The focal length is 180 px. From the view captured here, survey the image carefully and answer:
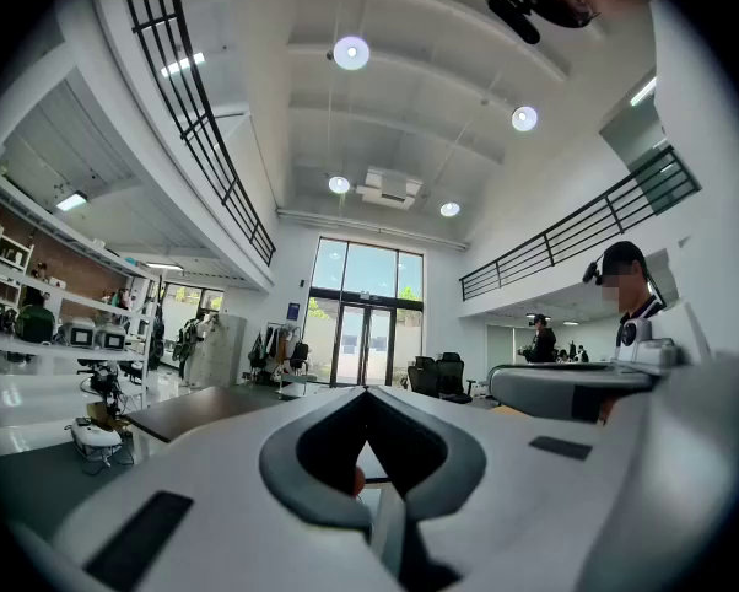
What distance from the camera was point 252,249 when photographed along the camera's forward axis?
10.862ft

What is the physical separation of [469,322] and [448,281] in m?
1.565

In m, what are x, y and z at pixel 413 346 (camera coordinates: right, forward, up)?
(1.370, 5.581, -1.604)

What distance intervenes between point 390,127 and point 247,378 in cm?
721.3

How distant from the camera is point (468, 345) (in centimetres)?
558.9

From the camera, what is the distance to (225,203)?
2.352 meters

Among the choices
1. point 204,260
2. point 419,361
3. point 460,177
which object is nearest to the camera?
point 419,361

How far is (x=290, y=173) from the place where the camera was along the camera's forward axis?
4702 millimetres

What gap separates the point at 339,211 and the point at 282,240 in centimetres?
201.7

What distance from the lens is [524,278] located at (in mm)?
3615

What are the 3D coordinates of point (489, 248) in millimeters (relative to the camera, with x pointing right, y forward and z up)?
(3580, 4855, 1409)

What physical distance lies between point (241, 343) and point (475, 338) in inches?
281.99

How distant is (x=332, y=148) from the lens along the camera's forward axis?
4132mm

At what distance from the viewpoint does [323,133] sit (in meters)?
3.716

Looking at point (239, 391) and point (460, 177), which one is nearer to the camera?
point (239, 391)

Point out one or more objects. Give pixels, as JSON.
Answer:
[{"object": "table", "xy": [206, 410]}]

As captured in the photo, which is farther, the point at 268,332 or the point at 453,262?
the point at 453,262

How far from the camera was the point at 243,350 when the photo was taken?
4.220m
